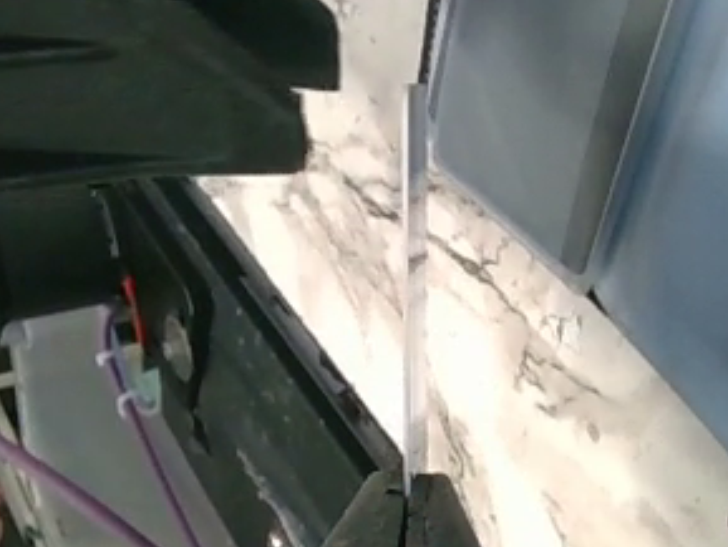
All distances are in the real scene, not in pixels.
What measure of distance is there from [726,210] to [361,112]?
142mm

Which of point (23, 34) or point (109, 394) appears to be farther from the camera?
point (109, 394)

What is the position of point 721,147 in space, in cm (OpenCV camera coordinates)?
(5.8, -2.0, 15.8)

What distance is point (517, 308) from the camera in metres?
0.235

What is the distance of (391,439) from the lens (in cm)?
31.1

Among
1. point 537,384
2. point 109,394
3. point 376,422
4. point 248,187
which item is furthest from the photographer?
point 109,394

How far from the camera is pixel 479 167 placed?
21.8 cm

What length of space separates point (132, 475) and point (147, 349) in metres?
0.147

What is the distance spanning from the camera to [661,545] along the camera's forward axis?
20.5 centimetres

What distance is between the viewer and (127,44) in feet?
0.553

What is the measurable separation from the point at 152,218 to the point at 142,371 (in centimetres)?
10.1

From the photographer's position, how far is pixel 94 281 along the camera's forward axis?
484 mm

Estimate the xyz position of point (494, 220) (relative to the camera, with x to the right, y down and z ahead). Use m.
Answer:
(0.029, -0.011, 0.218)

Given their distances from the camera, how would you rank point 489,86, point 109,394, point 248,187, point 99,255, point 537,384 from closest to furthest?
point 489,86, point 537,384, point 248,187, point 99,255, point 109,394

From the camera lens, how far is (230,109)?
6.85 inches

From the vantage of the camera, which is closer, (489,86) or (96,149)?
(96,149)

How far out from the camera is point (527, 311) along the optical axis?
231 mm

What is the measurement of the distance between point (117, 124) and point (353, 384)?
162mm

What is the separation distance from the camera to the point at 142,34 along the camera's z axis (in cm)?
16.7

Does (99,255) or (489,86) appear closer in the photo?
(489,86)

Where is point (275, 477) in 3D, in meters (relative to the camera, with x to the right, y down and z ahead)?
(-0.035, 0.083, 0.399)

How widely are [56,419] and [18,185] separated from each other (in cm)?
65.6
